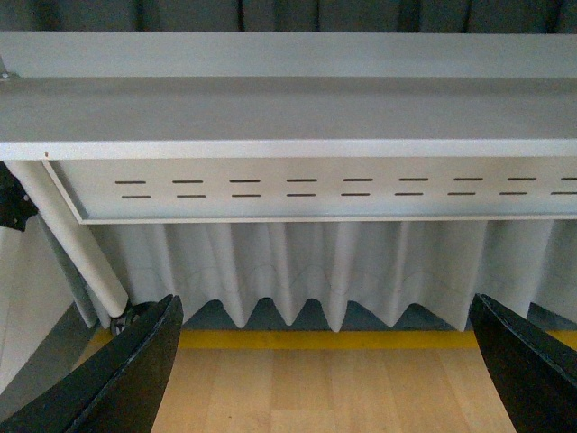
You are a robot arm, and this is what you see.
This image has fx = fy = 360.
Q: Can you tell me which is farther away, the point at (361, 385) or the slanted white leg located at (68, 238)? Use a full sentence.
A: In terms of distance to the camera, between the point at (361, 385) and the slanted white leg located at (68, 238) the larger belongs to the point at (361, 385).
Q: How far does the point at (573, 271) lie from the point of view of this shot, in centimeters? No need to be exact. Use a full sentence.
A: The camera sees the point at (573, 271) at a depth of 69 centimeters.
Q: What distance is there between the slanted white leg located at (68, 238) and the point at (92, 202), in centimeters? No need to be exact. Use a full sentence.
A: The 3D distance between the slanted white leg located at (68, 238) and the point at (92, 202) comes to 8 centimeters.
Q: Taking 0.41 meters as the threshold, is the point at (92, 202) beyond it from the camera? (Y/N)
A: Y.
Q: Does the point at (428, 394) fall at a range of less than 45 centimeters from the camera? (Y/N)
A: N.
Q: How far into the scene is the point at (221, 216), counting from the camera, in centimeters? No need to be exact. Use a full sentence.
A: The point at (221, 216) sits 58 centimeters from the camera.
